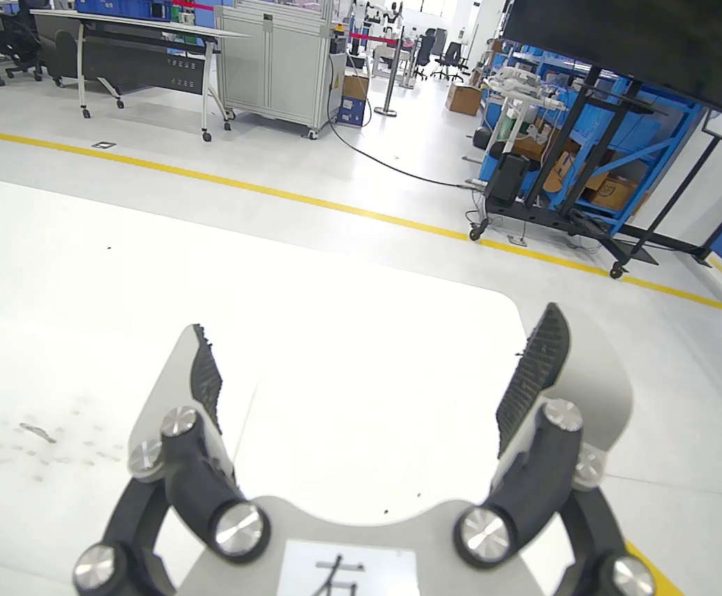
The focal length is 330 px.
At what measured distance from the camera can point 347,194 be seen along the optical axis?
2.334 metres

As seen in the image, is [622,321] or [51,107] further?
[51,107]

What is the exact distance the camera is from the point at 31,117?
8.007 feet

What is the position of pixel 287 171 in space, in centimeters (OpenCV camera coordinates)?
(-53.0, -94.6, 244.3)

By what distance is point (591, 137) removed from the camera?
7.566 feet

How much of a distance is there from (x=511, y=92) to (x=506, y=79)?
0.126 m

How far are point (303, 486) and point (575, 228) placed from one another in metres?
2.568

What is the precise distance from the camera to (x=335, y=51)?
117.01 inches

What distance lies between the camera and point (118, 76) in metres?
2.548

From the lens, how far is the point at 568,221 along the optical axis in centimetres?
228.9

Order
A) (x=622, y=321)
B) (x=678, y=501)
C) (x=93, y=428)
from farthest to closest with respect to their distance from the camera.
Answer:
(x=622, y=321) → (x=678, y=501) → (x=93, y=428)

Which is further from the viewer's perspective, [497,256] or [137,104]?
[137,104]

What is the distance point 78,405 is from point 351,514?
0.832ft

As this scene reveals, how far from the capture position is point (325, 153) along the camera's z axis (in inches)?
111.49

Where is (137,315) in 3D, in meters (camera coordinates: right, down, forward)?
(-0.244, 0.019, 0.350)

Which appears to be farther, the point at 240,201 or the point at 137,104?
the point at 137,104

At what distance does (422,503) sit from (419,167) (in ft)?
10.265

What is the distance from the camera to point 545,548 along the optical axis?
0.263 m

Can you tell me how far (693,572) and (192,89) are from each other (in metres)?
3.780

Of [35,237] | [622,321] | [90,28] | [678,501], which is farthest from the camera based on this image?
[90,28]

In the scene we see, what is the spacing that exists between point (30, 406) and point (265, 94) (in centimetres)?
334.4

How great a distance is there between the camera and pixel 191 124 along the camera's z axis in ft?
9.230

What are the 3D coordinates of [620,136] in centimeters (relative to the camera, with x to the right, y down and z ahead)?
(177.6, -110.6, 223.8)
